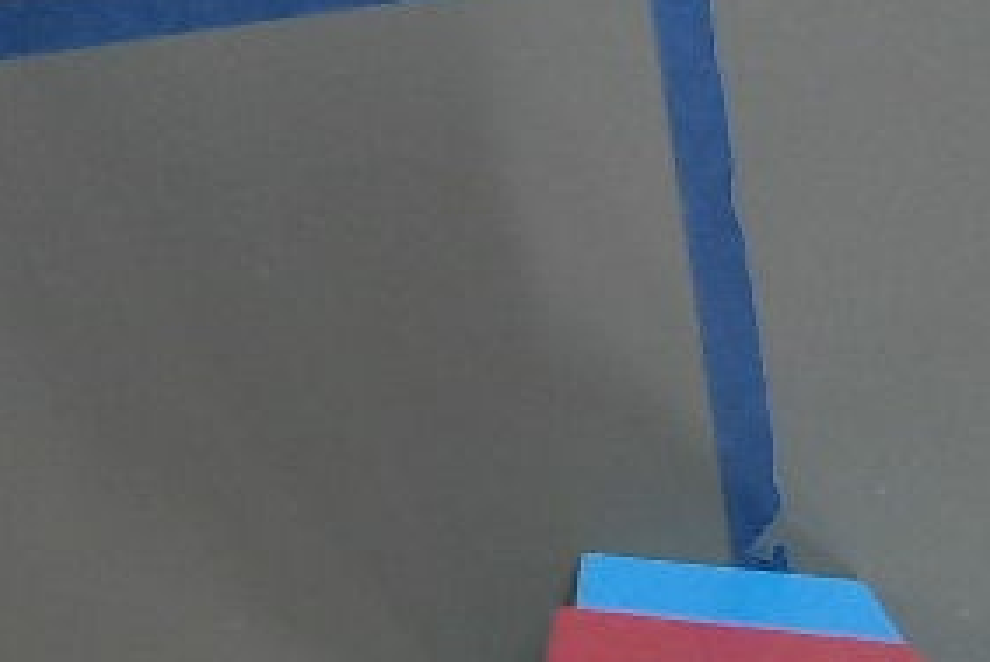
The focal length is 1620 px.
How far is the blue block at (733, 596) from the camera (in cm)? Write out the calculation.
Physical size ≈ 4.9 cm
Opposite edges: (578, 581), (884, 612)
Apparent size = √((884 − 578)² + (612 − 581)²) = 308 px
Depth = focal length × physical size / apparent size = 1620 × 4.9 / 308 = 25.8 cm
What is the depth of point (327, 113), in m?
0.27
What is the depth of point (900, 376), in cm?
27.7
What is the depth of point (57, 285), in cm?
27.1
